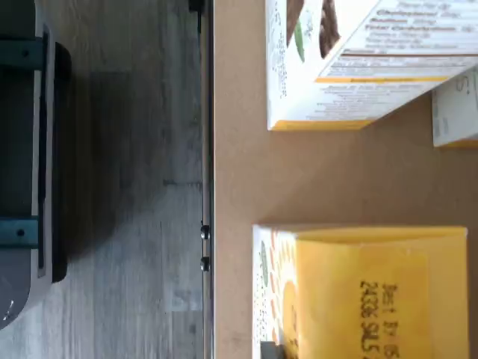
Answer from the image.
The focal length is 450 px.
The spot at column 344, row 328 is one hundred thirty-four millimetres above the table.
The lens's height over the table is two hundred forty-one millimetres.
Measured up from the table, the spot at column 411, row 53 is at one hundred nineteen millimetres.
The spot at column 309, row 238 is one hundred thirty millimetres above the table.
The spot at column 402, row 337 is one hundred thirty-four millimetres above the table.
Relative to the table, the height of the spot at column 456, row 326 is one hundred thirty-one millimetres.
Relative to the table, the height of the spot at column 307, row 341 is one hundred thirty millimetres.
